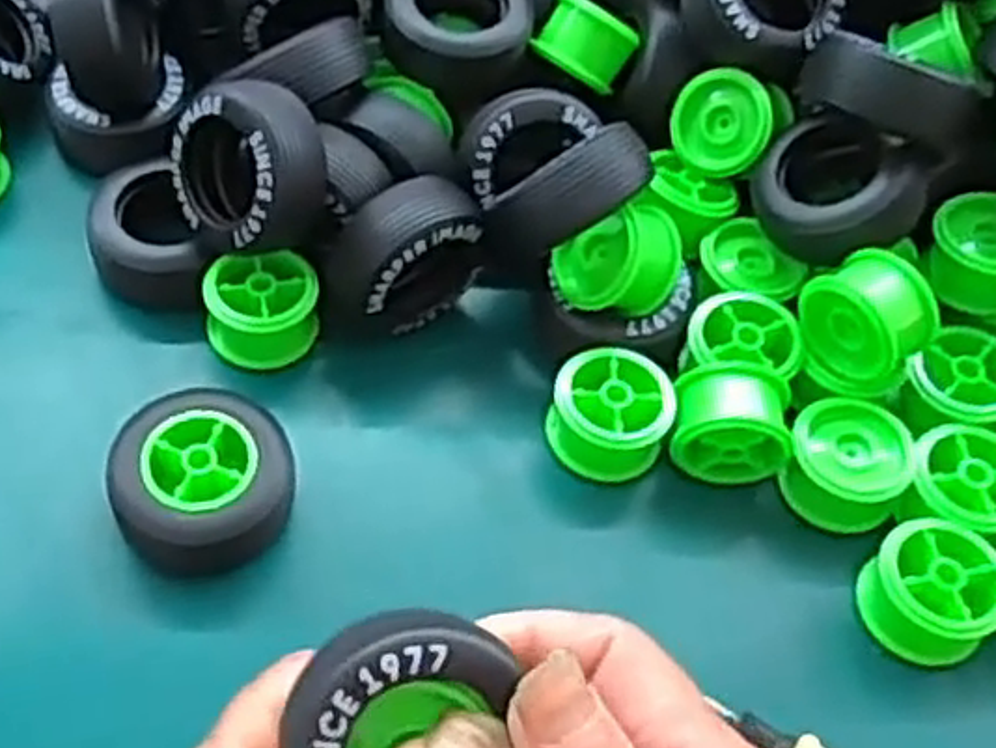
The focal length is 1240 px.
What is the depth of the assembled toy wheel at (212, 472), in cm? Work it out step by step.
Edges: (105, 483), (296, 483)
Physical size ~ 5.3 cm
Size in pixels = 296 - 105 = 191 px
Distance = focal length * physical size / size in pixels = 1240 * 5.3 / 191 = 34.4 cm
